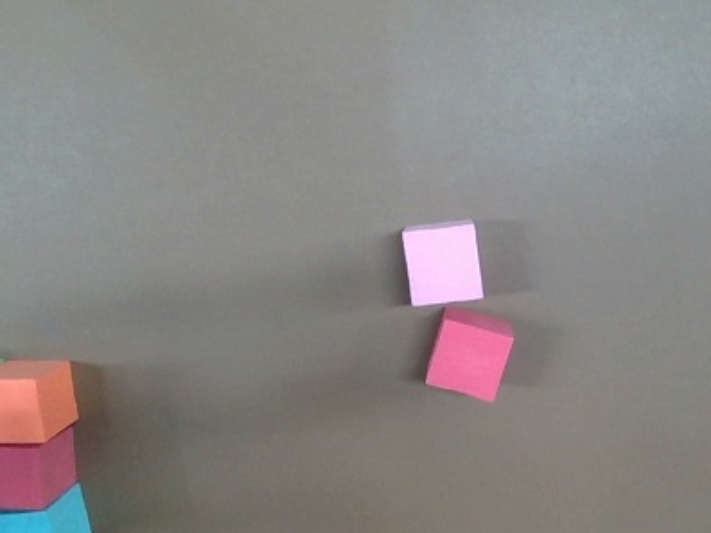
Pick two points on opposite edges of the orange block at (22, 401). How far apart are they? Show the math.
True size ≈ 7.4 cm
Opposite edges: (22, 361), (22, 442)
Size in pixels = 442 - 361 = 81 px
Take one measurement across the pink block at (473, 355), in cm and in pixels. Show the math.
True size ≈ 6.0 cm
Opposite edges: (436, 345), (506, 364)
Size in pixels = sqrt((506 - 436)^2 + (364 - 345)^2) = 73 px
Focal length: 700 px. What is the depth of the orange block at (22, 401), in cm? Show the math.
Distance from the camera = focal length * true size / size in pixels = 700 * 7.4 / 81 = 64.0 cm
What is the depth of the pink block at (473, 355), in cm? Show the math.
Distance from the camera = focal length * true size / size in pixels = 700 * 6.0 / 73 = 57.5 cm
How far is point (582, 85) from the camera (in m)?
0.59
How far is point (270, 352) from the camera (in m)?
0.65
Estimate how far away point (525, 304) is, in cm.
62.8
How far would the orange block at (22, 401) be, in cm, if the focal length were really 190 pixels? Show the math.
Distance from the camera = focal length * true size / size in pixels = 190 * 7.4 / 81 = 17.4 cm
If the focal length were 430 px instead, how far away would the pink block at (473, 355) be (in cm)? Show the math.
Distance from the camera = focal length * true size / size in pixels = 430 * 6.0 / 73 = 35.3 cm
